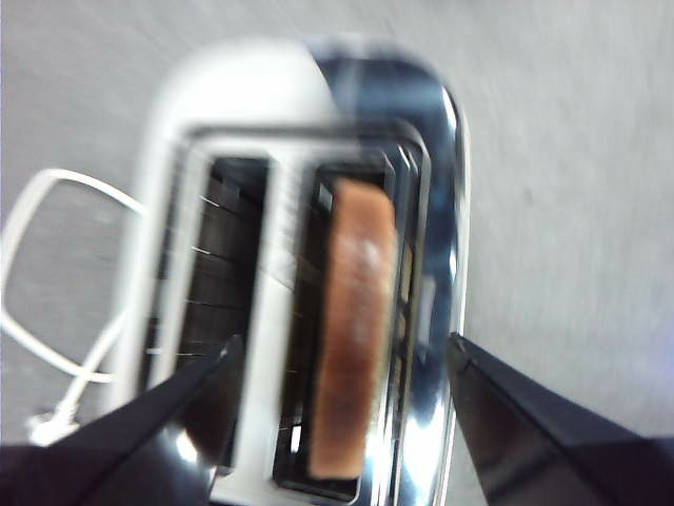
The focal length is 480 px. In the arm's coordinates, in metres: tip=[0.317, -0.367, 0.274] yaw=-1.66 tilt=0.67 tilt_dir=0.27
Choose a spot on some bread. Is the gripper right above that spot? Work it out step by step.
Bread: at (353, 316)
Spot straight below the gripper: (389, 360)
Gap right in the image ≈ -0.014 m
Gap up in the image ≈ 0.018 m
Image right, in the arm's axes = (cos(yaw), sin(yaw)) = (cos(-1.66), sin(-1.66)) = (-0.089, -0.996)
Image up, in the arm's axes = (-sin(yaw), cos(yaw)) = (0.996, -0.089)
Move = gap right × image right + gap up × image up = -0.014 × (-0.089, -0.996) + 0.018 × (0.996, -0.089) = (0.019, 0.012) m
Goal = tip + move = (0.317, -0.367) + (0.019, 0.012) = (0.336, -0.355) m
Distance to move = √(0.019² + 0.012²) = 0.022 m
Lined up (within 0.02 m)? 0.022 ≥ 0.02, so no
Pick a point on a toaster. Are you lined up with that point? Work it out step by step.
Toaster: at (231, 105)
Spot straight below the gripper: (389, 360)
Gap right in the image ≈ -0.075 m
Gap up in the image ≈ 0.126 m
Image right, in the arm's axes = (cos(yaw), sin(yaw)) = (cos(-1.66), sin(-1.66)) = (-0.089, -0.996)
Image up, in the arm's axes = (-sin(yaw), cos(yaw)) = (0.996, -0.089)
Move = gap right × image right + gap up × image up = -0.075 × (-0.089, -0.996) + 0.126 × (0.996, -0.089) = (0.132, 0.063) m
Goal = tip + move = (0.317, -0.367) + (0.132, 0.063) = (0.449, -0.304) m
Distance to move = √(0.132² + 0.063²) = 0.146 m
Lined up (within 0.02 m)? 0.146 ≥ 0.02, so no
